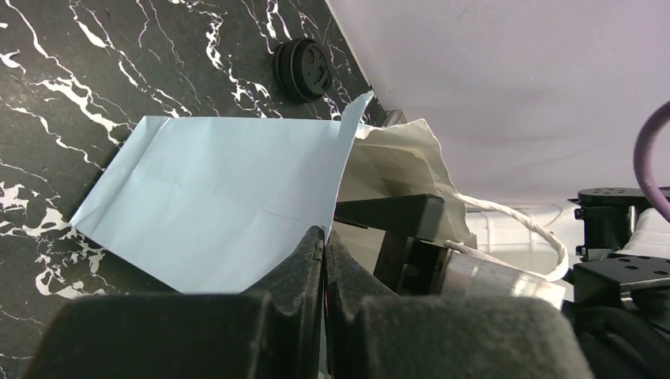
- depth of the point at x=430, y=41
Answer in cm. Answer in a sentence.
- The point at x=430, y=41 appears at a camera distance of 56.5 centimetres.
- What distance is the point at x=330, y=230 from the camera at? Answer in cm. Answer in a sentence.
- The camera is separated from the point at x=330, y=230 by 13.7 centimetres.
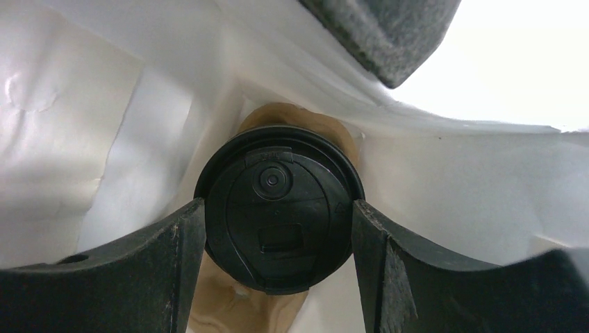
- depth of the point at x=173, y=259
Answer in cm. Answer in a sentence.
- The point at x=173, y=259 appears at a camera distance of 10.3 centimetres.
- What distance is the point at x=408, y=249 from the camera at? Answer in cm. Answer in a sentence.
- The camera is separated from the point at x=408, y=249 by 8.3 centimetres.
